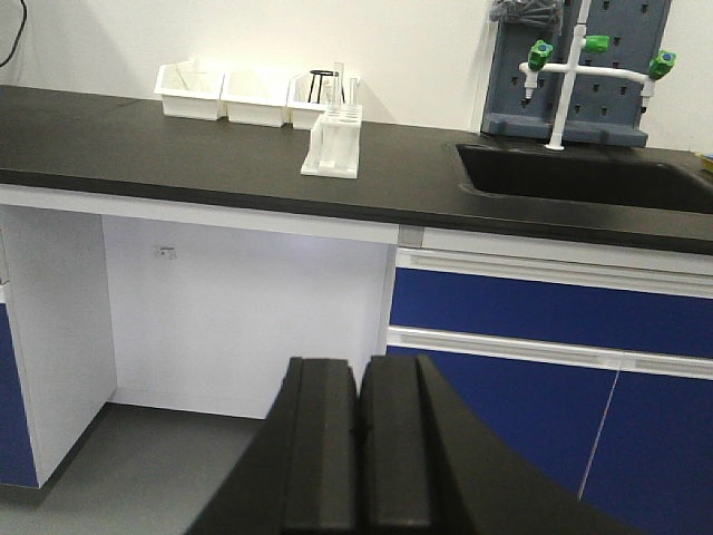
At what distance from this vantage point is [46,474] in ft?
3.917

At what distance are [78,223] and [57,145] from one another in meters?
0.206

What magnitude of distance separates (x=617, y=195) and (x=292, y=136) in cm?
78.8

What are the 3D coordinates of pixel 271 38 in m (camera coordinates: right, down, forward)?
(-0.224, -0.561, 1.478)

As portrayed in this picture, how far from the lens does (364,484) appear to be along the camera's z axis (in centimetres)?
8.0

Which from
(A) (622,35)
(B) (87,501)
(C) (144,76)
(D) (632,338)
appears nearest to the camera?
(D) (632,338)

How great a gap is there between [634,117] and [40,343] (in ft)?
4.876

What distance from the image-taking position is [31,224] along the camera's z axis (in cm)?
102.5

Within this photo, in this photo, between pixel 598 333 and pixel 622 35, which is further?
pixel 622 35

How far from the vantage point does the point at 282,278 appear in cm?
128.4

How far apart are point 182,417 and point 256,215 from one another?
826mm

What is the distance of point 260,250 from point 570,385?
2.305ft

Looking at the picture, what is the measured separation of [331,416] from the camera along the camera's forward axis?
91 mm

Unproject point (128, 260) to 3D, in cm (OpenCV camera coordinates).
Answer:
(-53.0, 2.6, 130.1)

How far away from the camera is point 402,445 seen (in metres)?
0.088

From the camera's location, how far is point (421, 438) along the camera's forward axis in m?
0.090

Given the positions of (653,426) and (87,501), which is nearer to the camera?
(653,426)

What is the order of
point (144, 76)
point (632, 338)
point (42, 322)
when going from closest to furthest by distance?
1. point (632, 338)
2. point (42, 322)
3. point (144, 76)

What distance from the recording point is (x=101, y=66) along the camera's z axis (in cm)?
154.1

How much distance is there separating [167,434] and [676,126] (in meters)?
1.555

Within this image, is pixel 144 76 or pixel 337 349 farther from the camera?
pixel 144 76

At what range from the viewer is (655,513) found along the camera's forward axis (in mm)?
1036

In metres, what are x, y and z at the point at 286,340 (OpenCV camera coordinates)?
(-0.167, 0.222, 1.345)
